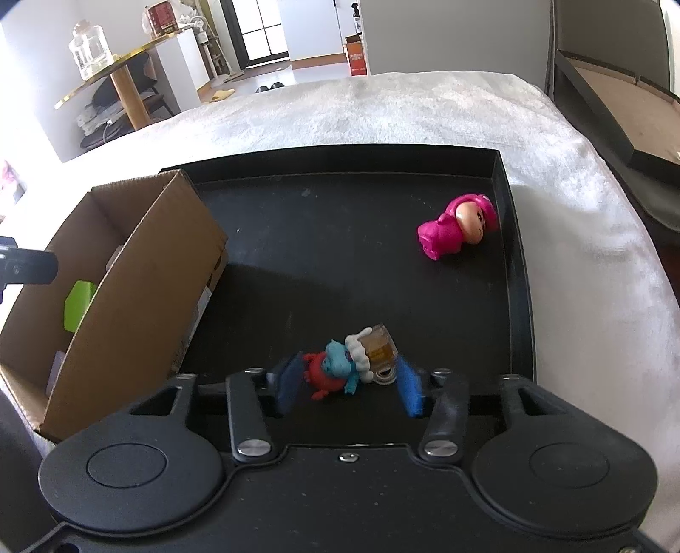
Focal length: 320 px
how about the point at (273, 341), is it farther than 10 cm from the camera Yes.
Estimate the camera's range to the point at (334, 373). 16.0 cm.
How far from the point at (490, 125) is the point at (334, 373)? 36.0 cm.
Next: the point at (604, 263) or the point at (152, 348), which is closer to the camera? The point at (152, 348).
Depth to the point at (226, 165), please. 31.7 cm.
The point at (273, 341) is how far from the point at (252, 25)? 321.7 cm.
